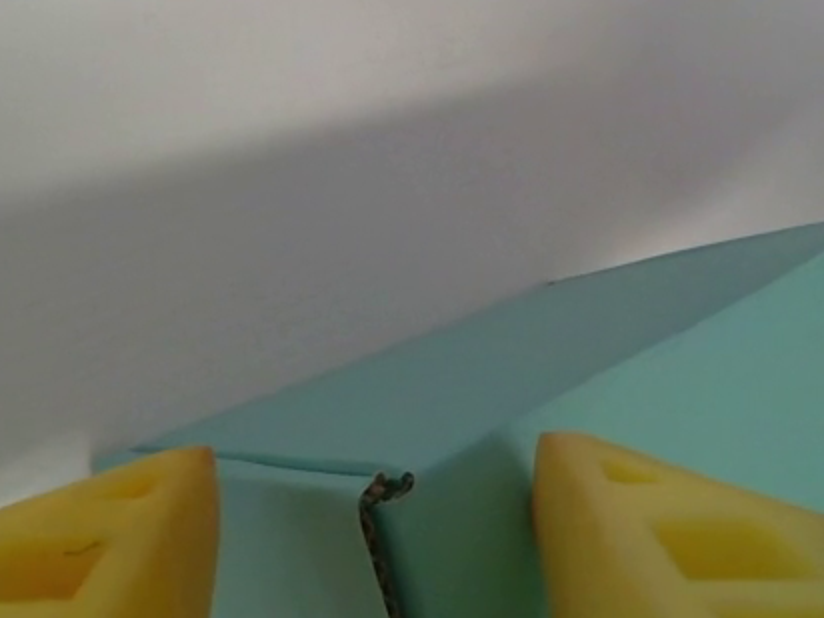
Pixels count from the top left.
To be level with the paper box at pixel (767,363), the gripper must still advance 4.2 centimetres.
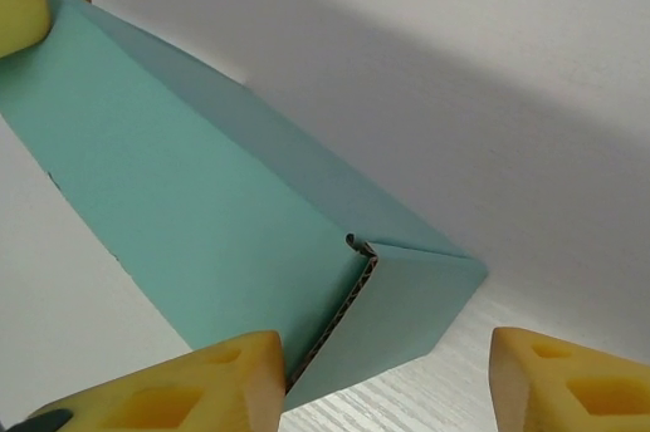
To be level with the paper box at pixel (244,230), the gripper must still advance 1.7 centimetres.
